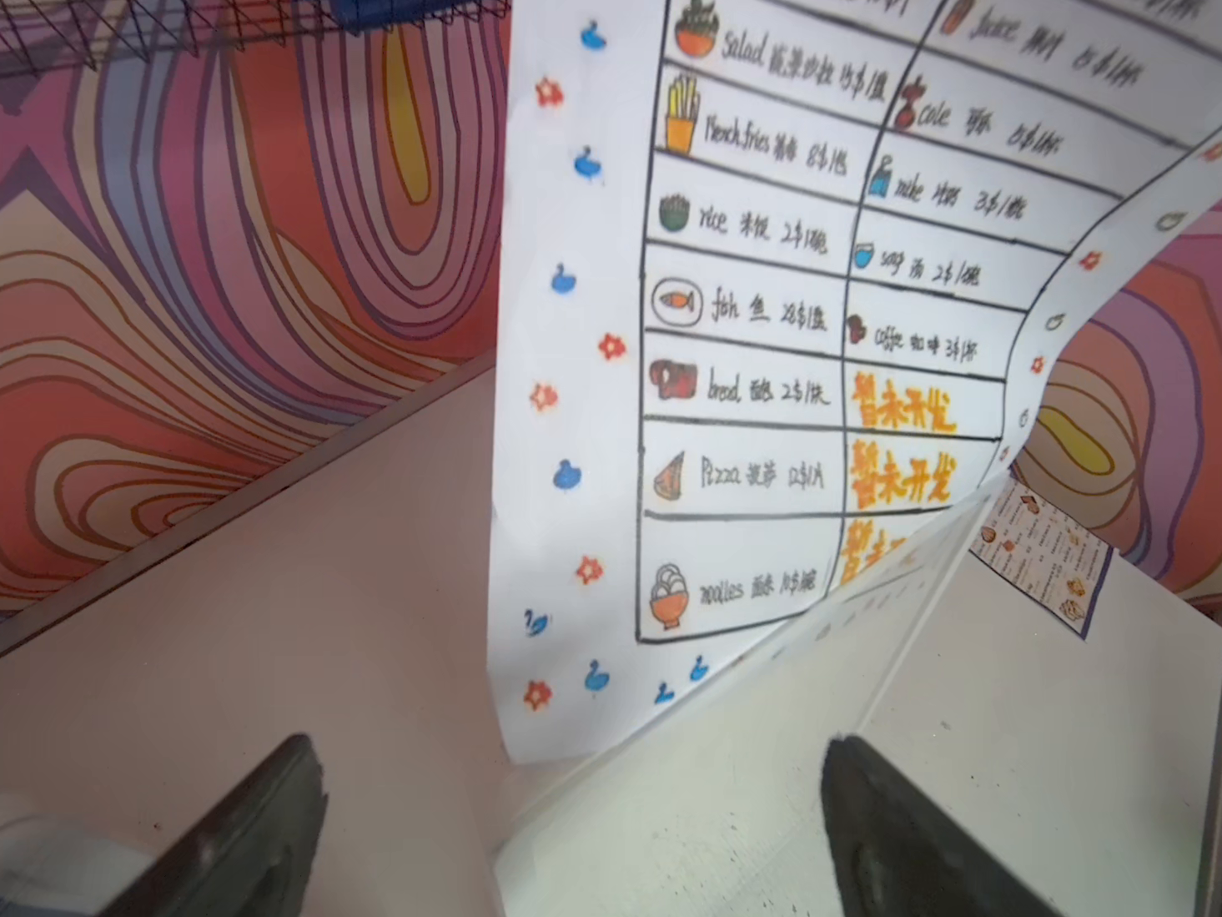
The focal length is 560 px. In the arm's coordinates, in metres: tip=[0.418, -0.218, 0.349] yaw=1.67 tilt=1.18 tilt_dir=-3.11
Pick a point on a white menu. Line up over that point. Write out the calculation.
White menu: pixel (744, 303)
Going straight down, the gripper lands at: (485, 905)
Offset right in the picture ≈ 0.038 m
Offset up in the picture ≈ 0.088 m
Picture right, in the arm's axes = (cos(yaw), sin(yaw)) = (cos(1.67), sin(1.67)) = (-0.099, 0.995)
Picture up, in the arm's axes = (-sin(yaw), cos(yaw)) = (-0.995, -0.099)
Move = offset right * picture right + offset up * picture up = 0.038 * (-0.099, 0.995) + 0.088 * (-0.995, -0.099) = (-0.091, 0.029) m
Target = tip + move = (0.418, -0.218) + (-0.091, 0.029) = (0.327, -0.189) m
Length of the move = sqrt((-0.091)^2 + 0.029^2) = 0.096 m
Already lined up (within 0.02 m)? 0.096 >= 0.02, so no
